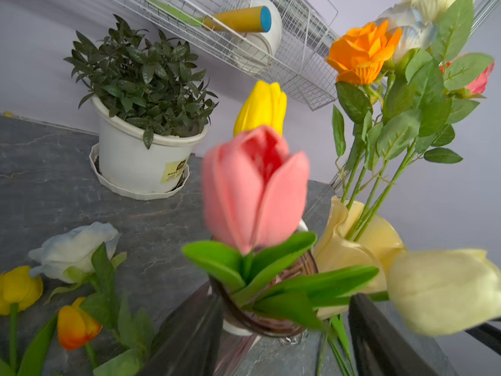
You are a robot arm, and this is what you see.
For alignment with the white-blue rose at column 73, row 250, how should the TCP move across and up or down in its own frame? Left 22.9 cm; down 7.5 cm
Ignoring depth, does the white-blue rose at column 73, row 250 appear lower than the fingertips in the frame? No
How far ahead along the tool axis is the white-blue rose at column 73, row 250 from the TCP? 11.3 cm
